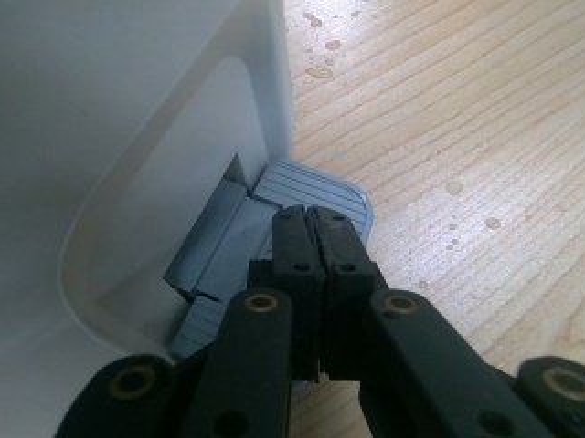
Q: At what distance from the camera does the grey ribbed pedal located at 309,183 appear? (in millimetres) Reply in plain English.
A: Its depth is about 117 mm.
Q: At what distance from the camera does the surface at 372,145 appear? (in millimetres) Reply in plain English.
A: Its depth is about 150 mm.
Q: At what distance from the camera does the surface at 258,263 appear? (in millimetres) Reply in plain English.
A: Its depth is about 87 mm.
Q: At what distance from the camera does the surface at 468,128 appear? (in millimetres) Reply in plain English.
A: Its depth is about 149 mm.
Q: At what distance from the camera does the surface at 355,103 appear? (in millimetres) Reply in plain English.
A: Its depth is about 161 mm.
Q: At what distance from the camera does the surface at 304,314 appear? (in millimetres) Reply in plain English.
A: Its depth is about 78 mm.
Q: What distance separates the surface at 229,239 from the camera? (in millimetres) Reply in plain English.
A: Maybe 103 mm.
